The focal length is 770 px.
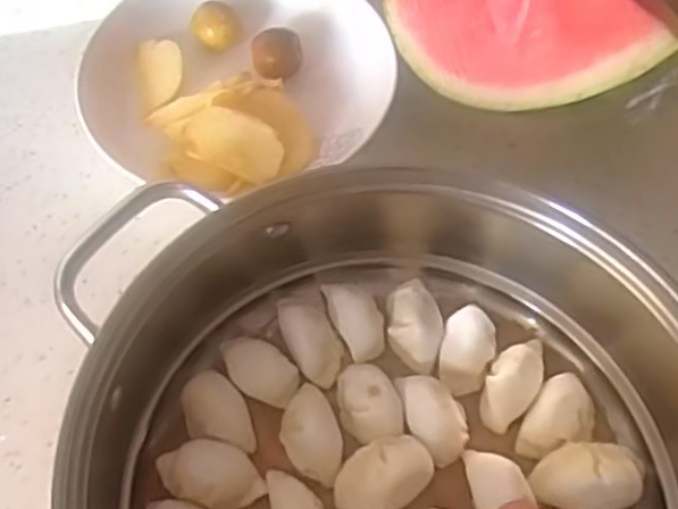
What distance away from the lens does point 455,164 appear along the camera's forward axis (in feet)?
1.616

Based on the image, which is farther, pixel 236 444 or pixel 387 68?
pixel 387 68

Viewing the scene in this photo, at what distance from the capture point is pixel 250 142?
45.5 centimetres

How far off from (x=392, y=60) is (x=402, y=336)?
177mm

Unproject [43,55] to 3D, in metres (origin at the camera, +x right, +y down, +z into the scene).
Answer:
(-0.210, -0.142, 0.534)

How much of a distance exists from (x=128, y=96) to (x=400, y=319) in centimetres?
22.3

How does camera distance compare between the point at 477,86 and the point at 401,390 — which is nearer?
the point at 401,390

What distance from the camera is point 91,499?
315mm

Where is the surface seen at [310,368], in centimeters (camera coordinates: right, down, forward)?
(-1.5, 5.9, 40.0)

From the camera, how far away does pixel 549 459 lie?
382 mm

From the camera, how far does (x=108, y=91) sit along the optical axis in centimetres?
47.4

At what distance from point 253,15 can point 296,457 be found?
30.4cm

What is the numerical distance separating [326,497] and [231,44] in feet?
0.969

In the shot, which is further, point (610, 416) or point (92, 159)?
point (92, 159)

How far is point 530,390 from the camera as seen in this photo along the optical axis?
38.9 centimetres

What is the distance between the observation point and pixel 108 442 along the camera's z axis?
0.335 m

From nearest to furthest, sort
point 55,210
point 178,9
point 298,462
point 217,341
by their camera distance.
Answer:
point 298,462 < point 217,341 < point 55,210 < point 178,9

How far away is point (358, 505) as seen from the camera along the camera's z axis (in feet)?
1.205

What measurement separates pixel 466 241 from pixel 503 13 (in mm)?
130

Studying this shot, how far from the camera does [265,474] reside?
1.262ft

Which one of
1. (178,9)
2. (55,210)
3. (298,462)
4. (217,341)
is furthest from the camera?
(178,9)

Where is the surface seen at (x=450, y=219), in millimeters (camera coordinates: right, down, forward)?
(61, -19, 435)

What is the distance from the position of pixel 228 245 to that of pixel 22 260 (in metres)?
0.130
